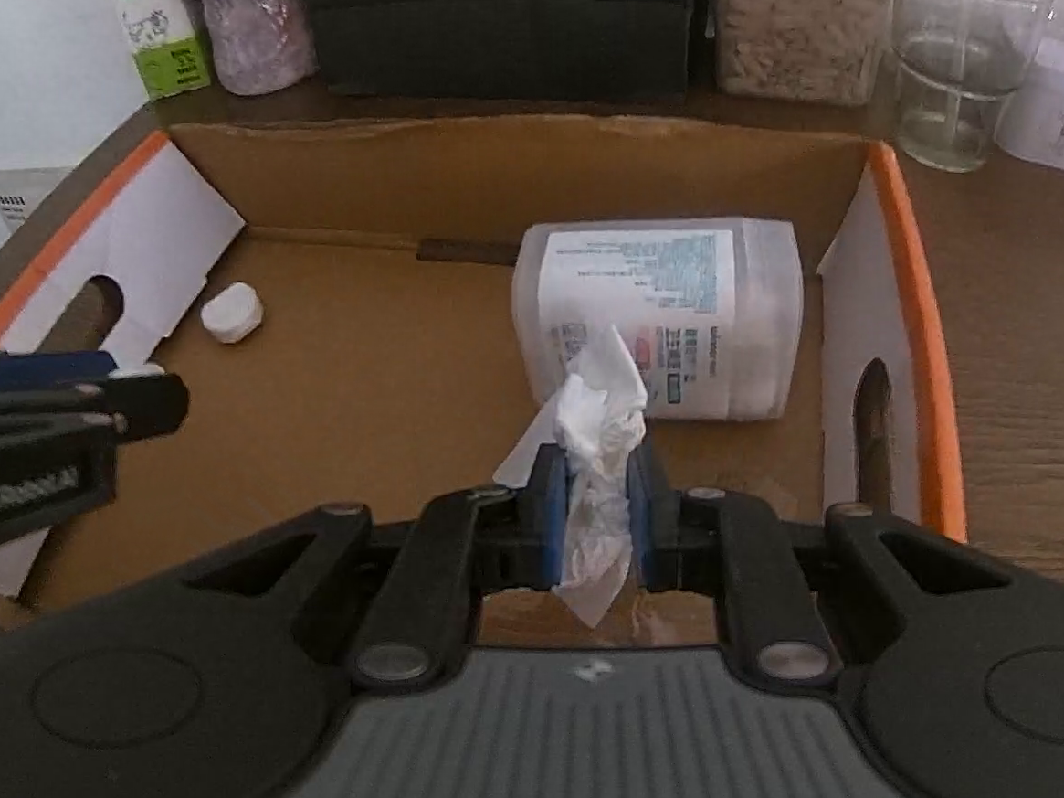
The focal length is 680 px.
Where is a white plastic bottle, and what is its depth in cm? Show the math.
Position in the image: (658, 319)
Edges: (513, 319), (801, 319)
Apparent size = 801 - 513 = 288 px
True size ≈ 8.3 cm
Distance = focal length * true size / apparent size = 680 * 8.3 / 288 = 19.6 cm
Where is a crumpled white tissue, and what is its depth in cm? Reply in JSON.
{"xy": [601, 434], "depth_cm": 12.4}
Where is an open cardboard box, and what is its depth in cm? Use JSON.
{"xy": [521, 139], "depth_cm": 25.3}
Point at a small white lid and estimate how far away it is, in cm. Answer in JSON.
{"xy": [231, 315], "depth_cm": 27.1}
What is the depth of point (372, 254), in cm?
30.7
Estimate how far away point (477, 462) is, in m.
0.23
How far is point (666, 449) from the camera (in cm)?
22.4
